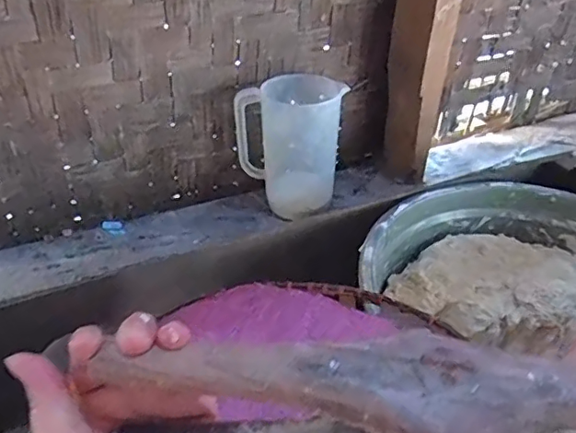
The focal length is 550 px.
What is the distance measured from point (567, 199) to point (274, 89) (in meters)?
0.431

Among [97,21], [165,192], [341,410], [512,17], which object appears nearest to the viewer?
[341,410]

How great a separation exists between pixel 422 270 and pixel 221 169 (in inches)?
13.30

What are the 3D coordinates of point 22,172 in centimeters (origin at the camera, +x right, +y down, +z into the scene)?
(-33.7, -5.5, 69.4)

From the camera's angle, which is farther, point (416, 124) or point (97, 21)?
point (416, 124)

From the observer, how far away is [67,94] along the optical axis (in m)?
0.658

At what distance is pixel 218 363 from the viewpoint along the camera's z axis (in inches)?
10.12

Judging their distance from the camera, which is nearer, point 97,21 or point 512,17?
point 97,21

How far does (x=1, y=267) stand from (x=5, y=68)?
26.0cm

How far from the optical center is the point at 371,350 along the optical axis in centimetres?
26.2

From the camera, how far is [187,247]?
2.496ft

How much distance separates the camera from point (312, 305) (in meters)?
0.504

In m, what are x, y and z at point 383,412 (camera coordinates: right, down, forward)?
(0.042, 0.087, 0.242)

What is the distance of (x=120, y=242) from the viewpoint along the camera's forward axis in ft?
2.478

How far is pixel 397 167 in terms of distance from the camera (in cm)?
90.9

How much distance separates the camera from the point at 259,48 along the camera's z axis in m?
0.735

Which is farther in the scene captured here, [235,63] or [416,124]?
[416,124]

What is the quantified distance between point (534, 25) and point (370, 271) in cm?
62.8

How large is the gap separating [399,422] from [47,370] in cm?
17.4

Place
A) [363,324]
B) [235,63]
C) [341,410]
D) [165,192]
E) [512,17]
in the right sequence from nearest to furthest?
[341,410]
[363,324]
[235,63]
[165,192]
[512,17]

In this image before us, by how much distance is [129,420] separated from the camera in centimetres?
28.9

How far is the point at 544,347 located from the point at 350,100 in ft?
1.453

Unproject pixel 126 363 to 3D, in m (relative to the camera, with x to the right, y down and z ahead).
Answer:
(-0.076, 0.069, 0.258)
